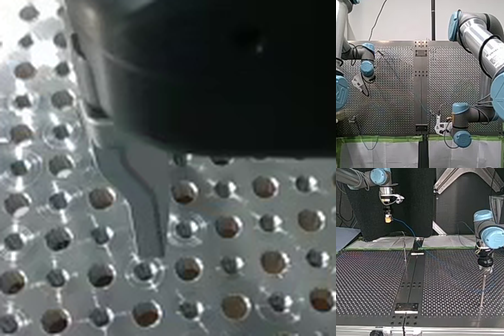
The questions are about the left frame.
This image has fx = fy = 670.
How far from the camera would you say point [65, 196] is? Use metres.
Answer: 0.238
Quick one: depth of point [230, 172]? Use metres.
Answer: 0.236
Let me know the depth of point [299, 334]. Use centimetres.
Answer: 20.5
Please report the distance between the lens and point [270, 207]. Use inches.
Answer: 9.0
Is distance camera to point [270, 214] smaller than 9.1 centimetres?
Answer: no
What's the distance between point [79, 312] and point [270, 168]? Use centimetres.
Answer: 8.1
